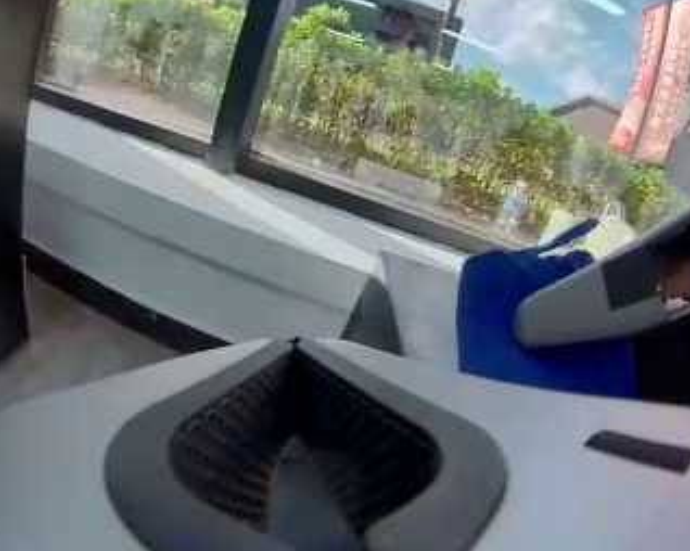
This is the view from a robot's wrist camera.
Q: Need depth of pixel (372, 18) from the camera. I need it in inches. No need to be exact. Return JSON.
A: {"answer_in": 28}
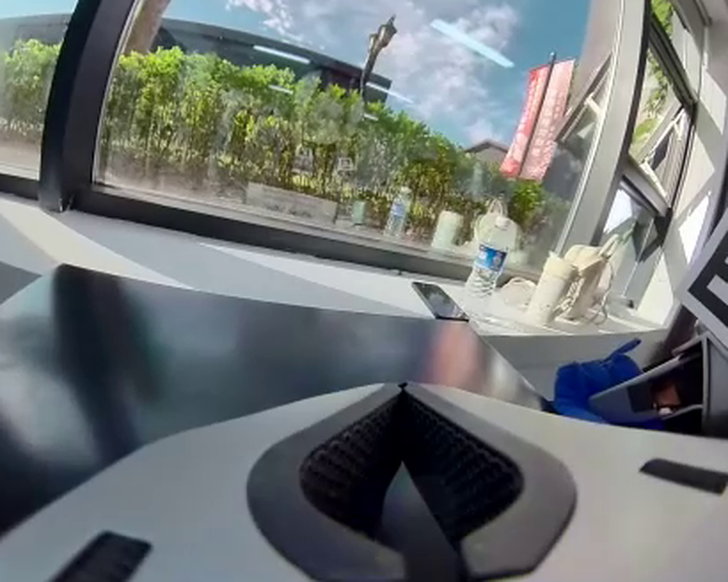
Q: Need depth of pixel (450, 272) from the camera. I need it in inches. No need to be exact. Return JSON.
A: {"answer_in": 31}
